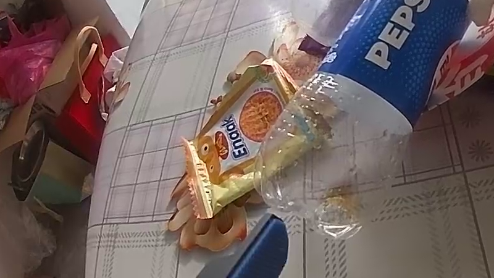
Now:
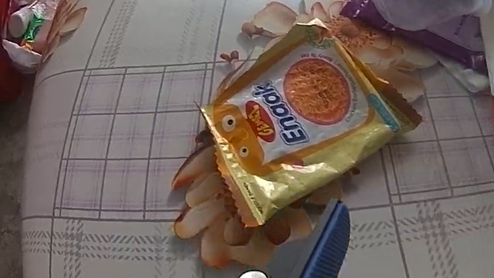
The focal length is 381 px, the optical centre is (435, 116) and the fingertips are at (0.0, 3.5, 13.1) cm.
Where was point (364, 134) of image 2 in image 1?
[287, 145]
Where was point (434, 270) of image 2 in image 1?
[327, 259]
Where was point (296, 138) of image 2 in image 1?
[241, 154]
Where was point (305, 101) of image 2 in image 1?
[251, 126]
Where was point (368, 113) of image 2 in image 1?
[291, 128]
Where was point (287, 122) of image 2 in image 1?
[237, 143]
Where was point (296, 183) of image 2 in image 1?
[234, 188]
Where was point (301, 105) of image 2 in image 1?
[248, 129]
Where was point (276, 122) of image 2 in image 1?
[230, 144]
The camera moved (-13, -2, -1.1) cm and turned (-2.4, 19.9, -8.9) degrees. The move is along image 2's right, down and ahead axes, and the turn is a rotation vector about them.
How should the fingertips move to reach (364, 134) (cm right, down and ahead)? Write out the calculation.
Same point in image 1: (287, 145)
Lens distortion: small
Corrected for the turn = (287, 145) rotated by (2.4, -19.9, 8.9) degrees = (101, 93)
Shift in x = 101 - 364 = -263 px
Pixels from centre = 101 - 435 = -334 px
Depth = (focal length · move right - pixels from centre · move ahead) / shift = (381 · (-13) - (-334) · (-1.1)) / (-263) = (-4953 - 367.4) / (-263) = -5320.4 / (-263) = 20.2 cm
Right of the camera = (x - centre x) · depth / focal length = (364 - 435) · 20.2 / 381 = -3.8 cm
Down from the camera = (y - centre y) · depth / focal length = (134 - 116) · 20.2 / 381 = 1.0 cm
Offset = (right, down, depth) - fingertips = (-3.8, 1.0, 20.2) - (0.0, 3.5, 13.1) = (-3.8, -2.5, 7.1) cm
Would closing now pinch that exact spot? no
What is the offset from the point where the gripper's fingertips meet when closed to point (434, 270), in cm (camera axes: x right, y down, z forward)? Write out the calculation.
Same point in image 1: (327, 259)
Lens distortion: large, but it mostly cancels out here
Corrected for the turn = (327, 259) rotated by (2.4, -19.9, 8.9) degrees = (139, 234)
Shift in x = 139 - 434 = -295 px
Pixels from centre = 139 - 435 = -296 px
Depth = (focal length · move right - pixels from centre · move ahead) / shift = (381 · (-13) - (-296) · (-1.1)) / (-295) = (-4953 - 325.6) / (-295) = -5278.6 / (-295) = 17.9 cm
Right of the camera ≈ -0.1 cm
Down from the camera ≈ 7.7 cm
Offset = (right, down, depth) - fingertips = (-0.1, 7.7, 17.9) - (0.0, 3.5, 13.1) = (-0.1, 4.2, 4.8) cm
Would closing now pinch that exact spot? no
